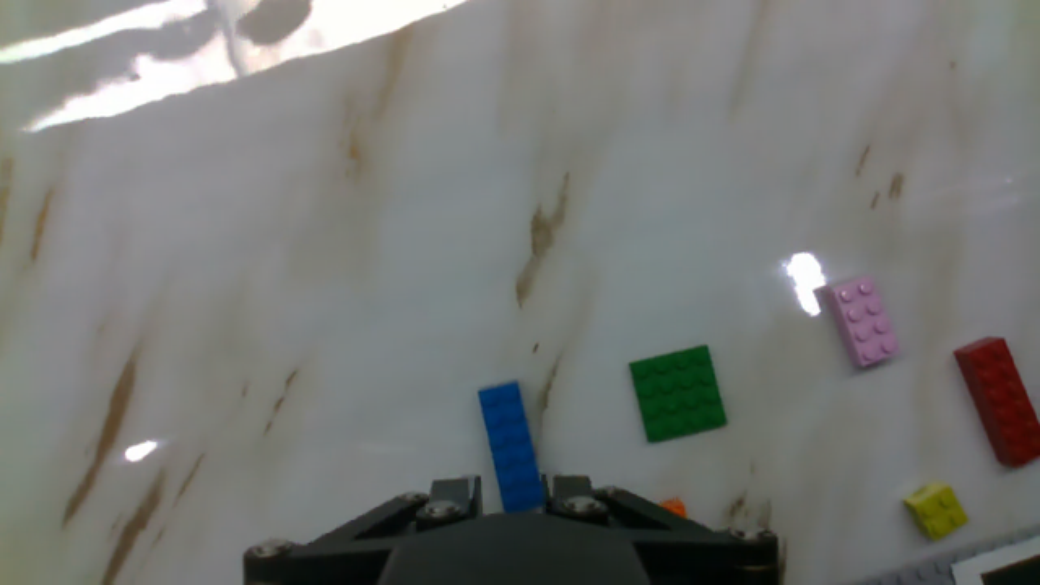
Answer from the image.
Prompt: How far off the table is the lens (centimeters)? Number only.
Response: 29.2

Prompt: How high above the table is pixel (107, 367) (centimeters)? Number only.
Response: 0.0

